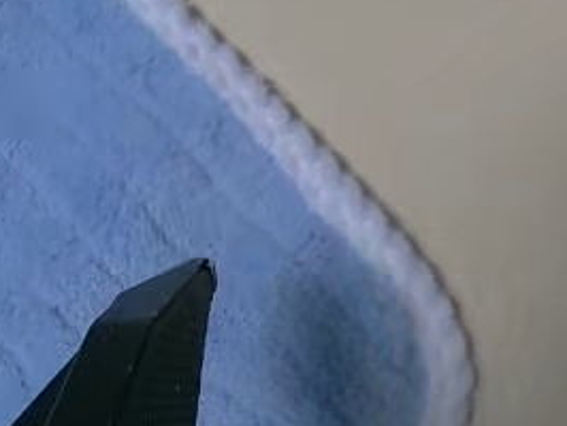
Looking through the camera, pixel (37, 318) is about 18.7 cm away.
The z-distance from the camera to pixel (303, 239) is 17.8 cm.
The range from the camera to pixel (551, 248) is 16.9 cm.
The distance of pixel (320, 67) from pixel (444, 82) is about 2.6 cm.
